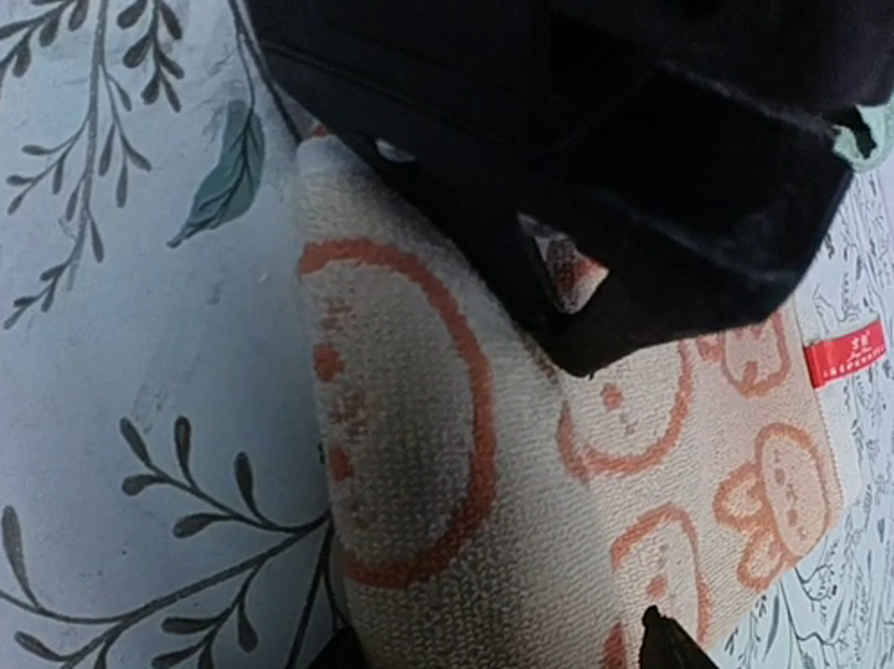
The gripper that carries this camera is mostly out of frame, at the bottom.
**Question:** How far forward until the jaws are level with the cloth @ x=522, y=504 (inches)? Reply in plain English.
**Answer:** 0.4 inches from the fingertips.

**Question:** To point my fingers straight at the cloth @ x=522, y=504, up or down in my image? Reply in plain English.
**Answer:** Needs to go up.

**Question:** Could you tell me how far to the left or right the cloth @ x=522, y=504 is from the fingers (inches)? Reply in plain English.
**Answer:** About 0.1 inches to the right, I think.

